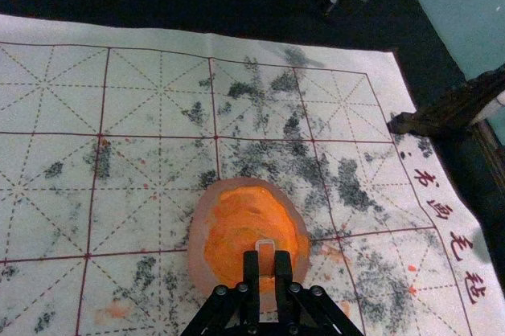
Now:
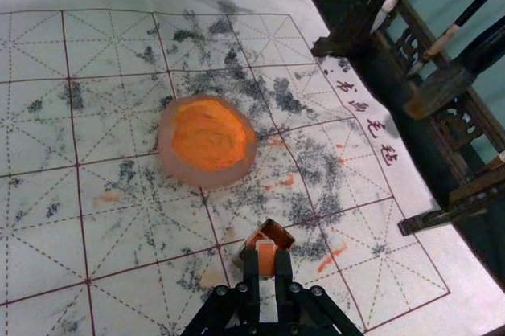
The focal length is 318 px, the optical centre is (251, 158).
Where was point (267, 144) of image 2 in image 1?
[321, 252]
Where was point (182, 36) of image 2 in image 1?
[238, 91]
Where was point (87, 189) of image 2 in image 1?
[91, 295]
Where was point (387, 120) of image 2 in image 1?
[476, 236]
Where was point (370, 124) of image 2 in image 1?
[453, 240]
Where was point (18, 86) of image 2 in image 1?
[40, 140]
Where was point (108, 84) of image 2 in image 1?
[144, 147]
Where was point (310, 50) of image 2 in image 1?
[387, 124]
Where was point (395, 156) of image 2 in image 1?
[482, 290]
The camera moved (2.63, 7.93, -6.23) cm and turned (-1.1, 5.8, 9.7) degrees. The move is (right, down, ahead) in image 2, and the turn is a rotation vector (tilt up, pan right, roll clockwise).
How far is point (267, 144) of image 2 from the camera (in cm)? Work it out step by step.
Match in image 1: (321, 252)
Lens distortion: small
Corrected for the turn = (321, 252) rotated by (1.1, -5.8, -9.7) degrees = (302, 234)
Disparity in y = 234 - 144 = 90 px
Pixels from centre = 234 - 158 = 76 px
Depth = (focal length * move down - pixels from centre * move ahead) / disparity = (318 * 7.93 - 76 * (-6.23)) / 90 = (2521.74 - (-473.48)) / 90 = 2995.22 / 90 = 33.3 cm
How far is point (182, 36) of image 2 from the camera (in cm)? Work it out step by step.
Match in image 1: (238, 91)
Lens distortion: small
Corrected for the turn = (238, 91) rotated by (1.1, -5.8, -9.7) degrees = (194, 90)
Disparity in y = 90 - 36 = 54 px
Pixels from centre = 90 - 158 = -68 px
Depth = (focal length * move down - pixels from centre * move ahead) / disparity = (318 * 7.93 - (-68) * (-6.23)) / 54 = (2521.74 - 423.64) / 54 = 2098.1 / 54 = 38.9 cm
